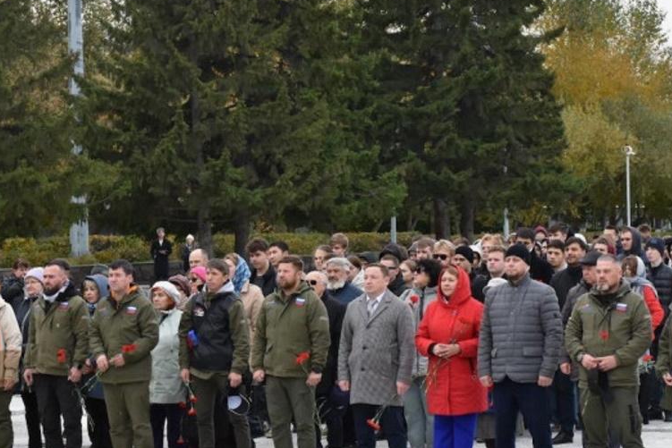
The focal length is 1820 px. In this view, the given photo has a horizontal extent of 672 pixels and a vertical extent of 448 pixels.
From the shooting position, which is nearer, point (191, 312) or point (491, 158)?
point (191, 312)

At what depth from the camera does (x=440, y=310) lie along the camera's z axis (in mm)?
12789

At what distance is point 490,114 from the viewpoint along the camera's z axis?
60714mm

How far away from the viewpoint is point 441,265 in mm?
13961

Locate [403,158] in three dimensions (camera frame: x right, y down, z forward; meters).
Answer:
(2.19, -2.13, 59.35)

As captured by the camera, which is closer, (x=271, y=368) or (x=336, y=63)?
(x=271, y=368)

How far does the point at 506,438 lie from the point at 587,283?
94.8 inches

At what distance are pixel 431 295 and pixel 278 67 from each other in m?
38.9

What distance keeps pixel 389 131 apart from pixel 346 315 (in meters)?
46.6

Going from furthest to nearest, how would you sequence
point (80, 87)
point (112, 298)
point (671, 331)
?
point (80, 87) > point (112, 298) > point (671, 331)

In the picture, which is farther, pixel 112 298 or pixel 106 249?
pixel 106 249

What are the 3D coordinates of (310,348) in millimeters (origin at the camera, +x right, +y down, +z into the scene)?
(-183, 906, 13232)

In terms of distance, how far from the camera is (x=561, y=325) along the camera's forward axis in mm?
12165

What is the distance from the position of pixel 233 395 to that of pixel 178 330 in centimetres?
76

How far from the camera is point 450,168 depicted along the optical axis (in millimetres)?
60267

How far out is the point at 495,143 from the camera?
5944 cm

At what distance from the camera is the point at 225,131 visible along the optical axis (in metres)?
49.6

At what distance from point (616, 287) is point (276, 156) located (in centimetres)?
3899

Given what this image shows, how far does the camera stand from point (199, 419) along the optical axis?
540 inches

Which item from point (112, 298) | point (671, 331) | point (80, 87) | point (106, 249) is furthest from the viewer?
point (106, 249)

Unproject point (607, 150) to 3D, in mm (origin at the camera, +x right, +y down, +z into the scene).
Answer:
(11377, -3078, 76354)

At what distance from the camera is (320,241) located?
6185cm

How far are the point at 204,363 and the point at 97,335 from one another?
2.84 feet
